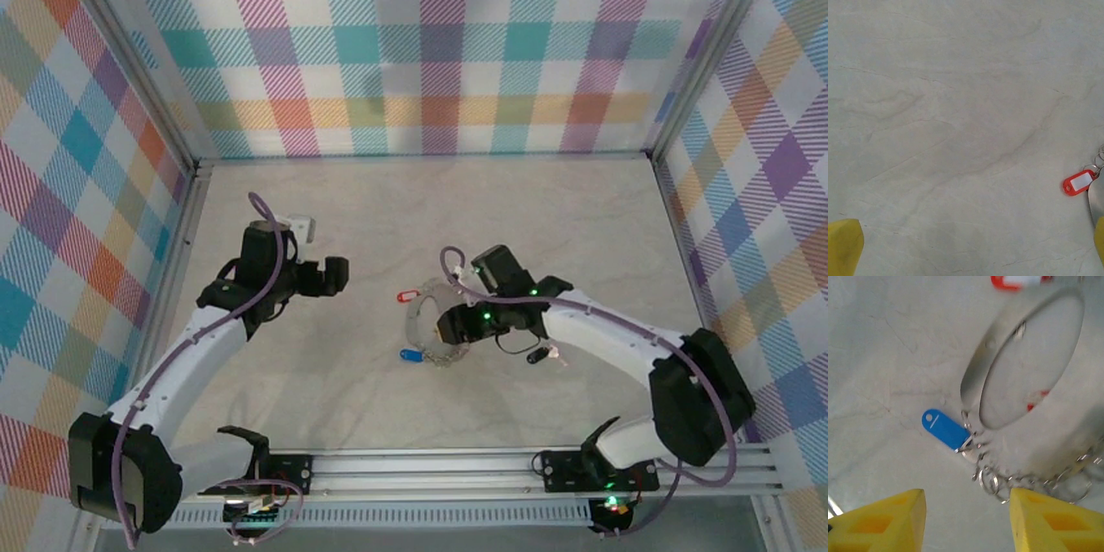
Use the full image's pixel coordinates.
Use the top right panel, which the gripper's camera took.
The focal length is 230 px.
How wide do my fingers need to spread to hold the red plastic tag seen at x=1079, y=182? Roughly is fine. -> 0.02 m.
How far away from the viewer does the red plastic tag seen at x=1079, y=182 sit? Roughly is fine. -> 0.29 m.
